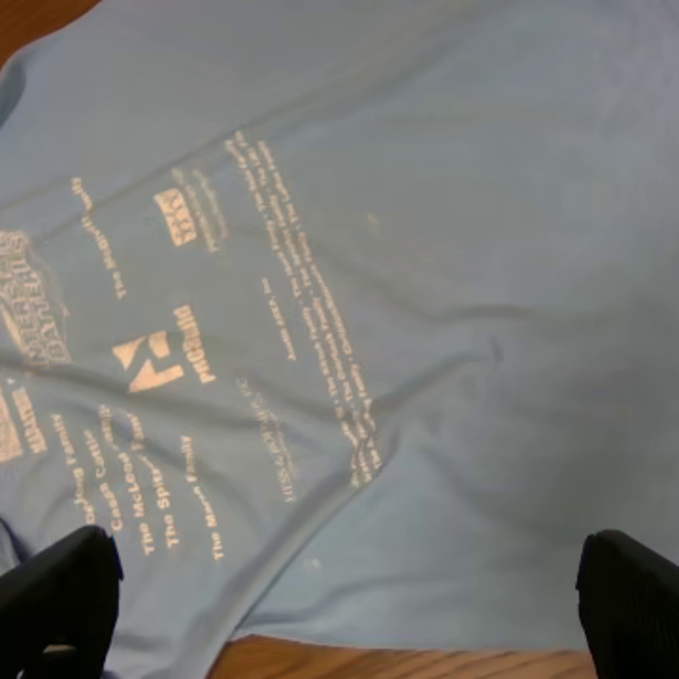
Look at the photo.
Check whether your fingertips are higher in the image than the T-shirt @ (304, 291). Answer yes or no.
No.

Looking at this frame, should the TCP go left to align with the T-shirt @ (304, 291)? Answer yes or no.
yes

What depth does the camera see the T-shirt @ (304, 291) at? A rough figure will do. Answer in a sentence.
The T-shirt @ (304, 291) is at a depth of 15 inches.

